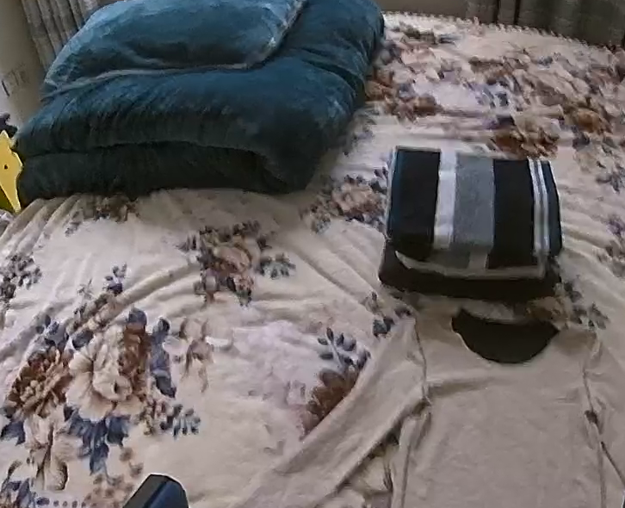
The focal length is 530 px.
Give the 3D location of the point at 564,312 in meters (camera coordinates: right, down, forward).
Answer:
(0.397, 0.087, 0.765)

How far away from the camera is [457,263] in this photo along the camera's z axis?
767 mm

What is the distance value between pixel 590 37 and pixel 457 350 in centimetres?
131.8

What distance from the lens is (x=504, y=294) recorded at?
2.586ft

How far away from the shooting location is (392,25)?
1396mm

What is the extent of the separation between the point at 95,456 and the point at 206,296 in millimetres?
310

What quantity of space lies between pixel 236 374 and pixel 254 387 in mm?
35

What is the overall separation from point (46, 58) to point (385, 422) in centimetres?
203.6

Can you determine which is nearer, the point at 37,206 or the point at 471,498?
the point at 471,498

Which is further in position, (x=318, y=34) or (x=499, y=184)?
(x=318, y=34)

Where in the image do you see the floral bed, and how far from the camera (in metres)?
[125,343], 0.807 metres

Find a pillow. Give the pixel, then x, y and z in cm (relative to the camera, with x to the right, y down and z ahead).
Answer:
(202, 102), at (-20.4, -27.6, 91.8)

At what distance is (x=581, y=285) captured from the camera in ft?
2.599

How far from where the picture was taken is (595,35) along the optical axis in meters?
1.450

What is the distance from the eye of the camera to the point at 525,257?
2.441 ft

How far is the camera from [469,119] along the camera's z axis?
108.7 cm

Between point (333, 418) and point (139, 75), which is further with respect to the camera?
point (139, 75)

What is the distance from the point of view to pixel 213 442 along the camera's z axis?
2.235ft

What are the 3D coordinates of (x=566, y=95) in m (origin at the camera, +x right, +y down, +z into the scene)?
(0.592, -0.403, 1.132)
